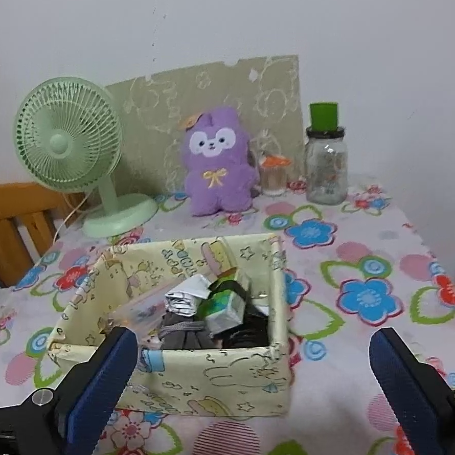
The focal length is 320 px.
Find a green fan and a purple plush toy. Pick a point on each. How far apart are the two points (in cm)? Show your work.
Green fan: pixel (66, 124), depth ≈ 42.0 cm
Purple plush toy: pixel (219, 179), depth ≈ 56.7 cm
Difference in the image plane ≈ 25.4 cm
Depth difference = 56.7 - 42.0 = 14.7 cm
Total distance = sqrt(difference in the image plane^2 + depth difference^2) = sqrt(25.4^2 + 14.7^2) = 29.3 cm
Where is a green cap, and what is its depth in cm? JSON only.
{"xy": [321, 112], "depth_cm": 49.9}
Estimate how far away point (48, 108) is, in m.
0.403
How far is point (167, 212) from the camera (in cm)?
63.3
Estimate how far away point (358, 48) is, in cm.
54.1
